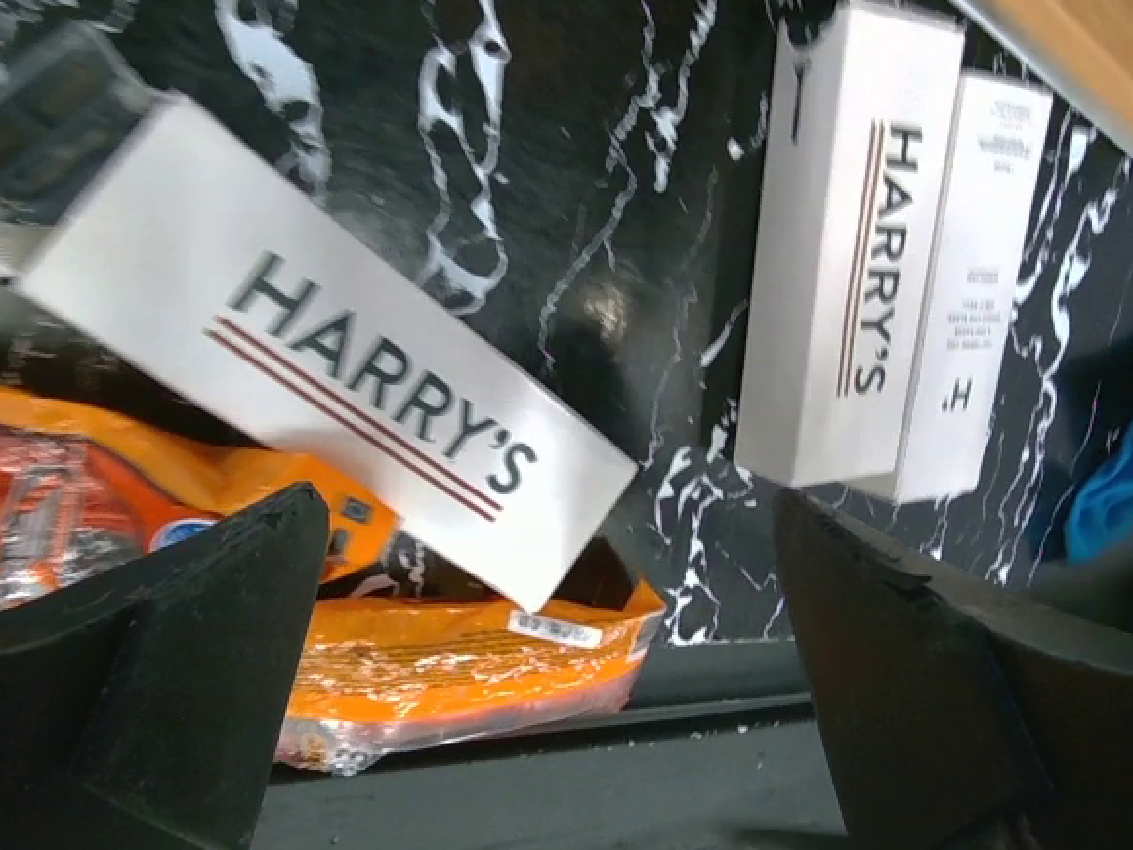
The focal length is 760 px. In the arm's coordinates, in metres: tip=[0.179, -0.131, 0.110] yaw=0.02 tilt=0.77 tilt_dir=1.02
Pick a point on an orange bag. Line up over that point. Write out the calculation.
Orange bag: pixel (55, 489)
Going straight down, the gripper lands at: (439, 424)
Error right in the picture ≈ -0.092 m
Error up in the picture ≈ -0.007 m
Picture right, in the arm's axes = (cos(yaw), sin(yaw)) = (cos(0.02), sin(0.02)) = (1.000, 0.020)
Picture up, in the arm's axes = (-sin(yaw), cos(yaw)) = (-0.020, 1.000)
Move = error right · picture right + error up · picture up = -0.092 · (1.000, 0.020) + (-0.007) · (-0.020, 1.000) = (-0.092, -0.009) m
Target = tip + move = (0.179, -0.131) + (-0.092, -0.009) = (0.087, -0.140) m
Length of the move = √((-0.092)² + (-0.009)²) = 0.092 m
Lined up to begin with (within 0.02 m)? 0.092 ≥ 0.02, so no
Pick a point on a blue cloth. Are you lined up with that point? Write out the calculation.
Blue cloth: pixel (1122, 493)
Going straight down, the gripper lands at: (439, 424)
Error right in the picture ≈ 0.416 m
Error up in the picture ≈ -0.095 m
Picture right, in the arm's axes = (cos(yaw), sin(yaw)) = (cos(0.02), sin(0.02)) = (1.000, 0.020)
Picture up, in the arm's axes = (-sin(yaw), cos(yaw)) = (-0.020, 1.000)
Move = error right · picture right + error up · picture up = 0.416 · (1.000, 0.020) + (-0.095) · (-0.020, 1.000) = (0.418, -0.087) m
Target = tip + move = (0.179, -0.131) + (0.418, -0.087) = (0.597, -0.218) m
Length of the move = √(0.418² + (-0.087)²) = 0.427 m
Lined up (within 0.02 m)? 0.427 ≥ 0.02, so no
